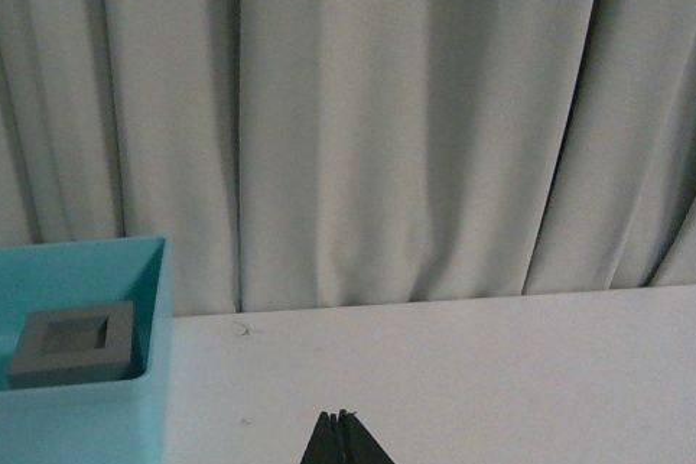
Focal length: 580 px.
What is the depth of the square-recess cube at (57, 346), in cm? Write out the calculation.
True size ~ 8.9 cm
Edges: (15, 351), (131, 339)
Apparent size = sqrt((131 - 15)**2 + (351 - 339)**2) = 117 px
Distance = focal length * true size / apparent size = 580 * 8.9 / 117 = 44.1 cm
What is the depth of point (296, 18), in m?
0.470
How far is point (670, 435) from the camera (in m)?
0.462
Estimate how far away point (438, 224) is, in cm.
61.2
